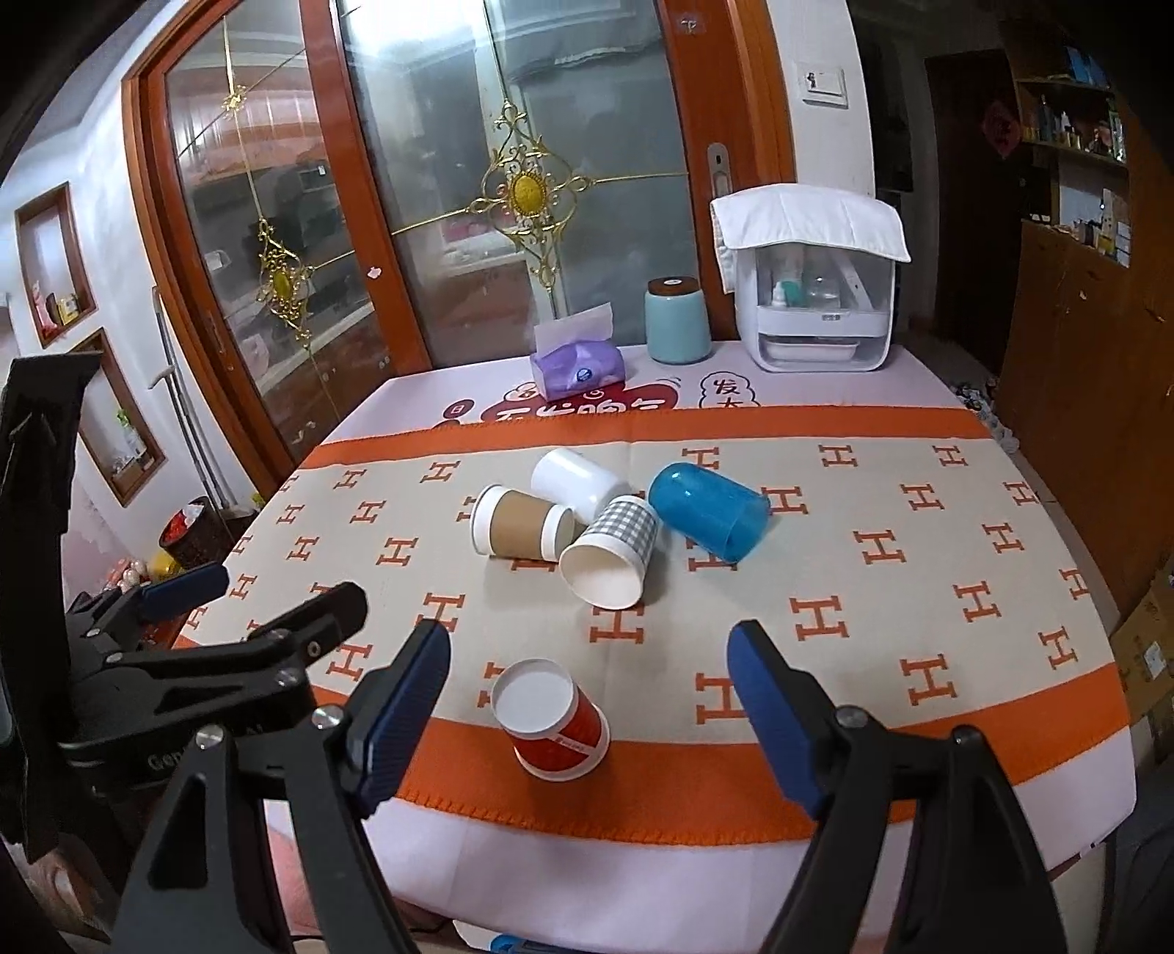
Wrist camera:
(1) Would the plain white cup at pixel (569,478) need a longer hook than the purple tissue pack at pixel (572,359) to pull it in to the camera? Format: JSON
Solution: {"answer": "no"}
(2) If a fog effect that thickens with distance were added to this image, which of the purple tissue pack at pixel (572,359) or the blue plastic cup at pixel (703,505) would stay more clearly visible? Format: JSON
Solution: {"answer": "the blue plastic cup"}
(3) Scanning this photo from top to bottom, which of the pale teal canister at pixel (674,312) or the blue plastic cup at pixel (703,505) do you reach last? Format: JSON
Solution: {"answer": "the blue plastic cup"}
